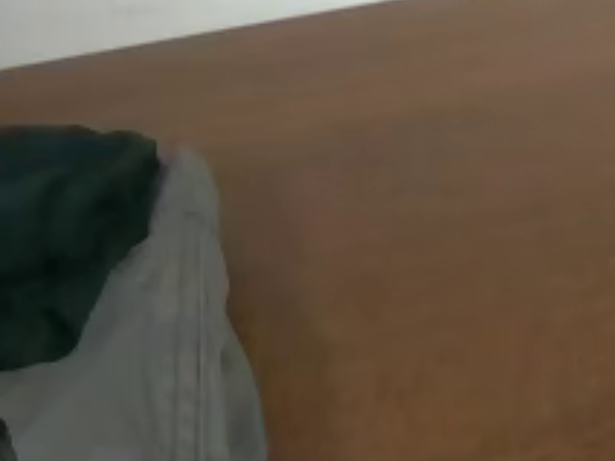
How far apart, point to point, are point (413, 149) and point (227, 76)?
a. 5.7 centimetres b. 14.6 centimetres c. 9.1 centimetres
b
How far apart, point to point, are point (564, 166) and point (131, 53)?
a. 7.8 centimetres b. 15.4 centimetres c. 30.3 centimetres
c
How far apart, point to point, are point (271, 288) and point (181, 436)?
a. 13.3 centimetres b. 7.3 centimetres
a
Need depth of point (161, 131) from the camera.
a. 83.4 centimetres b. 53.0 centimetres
b
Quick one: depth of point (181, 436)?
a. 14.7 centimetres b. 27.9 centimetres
b
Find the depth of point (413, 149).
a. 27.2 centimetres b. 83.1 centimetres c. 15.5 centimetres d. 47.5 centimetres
d
